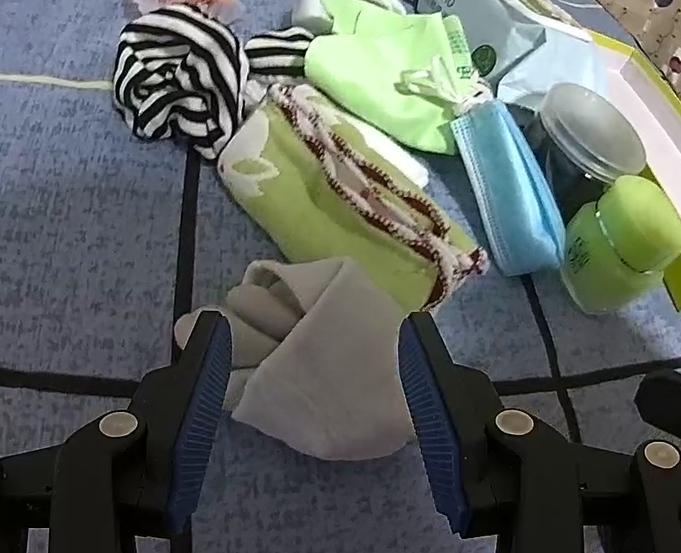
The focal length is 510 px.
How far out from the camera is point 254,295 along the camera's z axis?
159 mm

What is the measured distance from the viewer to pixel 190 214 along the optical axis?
210mm

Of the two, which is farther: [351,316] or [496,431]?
[351,316]

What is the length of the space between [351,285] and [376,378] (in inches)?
1.18

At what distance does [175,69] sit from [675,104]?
451mm

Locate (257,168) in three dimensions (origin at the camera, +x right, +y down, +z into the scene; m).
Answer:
(-0.034, -0.044, 0.203)

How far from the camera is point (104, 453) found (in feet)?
0.24

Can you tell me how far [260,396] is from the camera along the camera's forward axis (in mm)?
146

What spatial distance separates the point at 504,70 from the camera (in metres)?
0.29

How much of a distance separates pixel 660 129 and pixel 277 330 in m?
0.44

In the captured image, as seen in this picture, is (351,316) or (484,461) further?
(351,316)

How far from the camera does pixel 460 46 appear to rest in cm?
25.6

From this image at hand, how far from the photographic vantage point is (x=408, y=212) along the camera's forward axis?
184mm

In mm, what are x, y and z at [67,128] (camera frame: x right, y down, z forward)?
(-131, -68, 213)

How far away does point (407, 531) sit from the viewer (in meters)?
0.17

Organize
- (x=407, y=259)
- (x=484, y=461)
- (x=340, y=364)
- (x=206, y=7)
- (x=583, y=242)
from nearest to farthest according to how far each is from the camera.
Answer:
(x=484, y=461) < (x=340, y=364) < (x=407, y=259) < (x=583, y=242) < (x=206, y=7)

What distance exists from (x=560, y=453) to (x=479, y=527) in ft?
0.06

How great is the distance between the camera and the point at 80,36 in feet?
0.81

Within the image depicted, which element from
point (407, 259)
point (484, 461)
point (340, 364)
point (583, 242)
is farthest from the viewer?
point (583, 242)

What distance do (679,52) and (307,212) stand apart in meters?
1.11

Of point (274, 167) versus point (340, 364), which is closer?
point (340, 364)

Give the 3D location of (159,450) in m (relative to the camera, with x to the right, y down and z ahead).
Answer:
(-0.029, 0.029, 0.077)

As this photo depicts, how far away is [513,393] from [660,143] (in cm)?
33.3
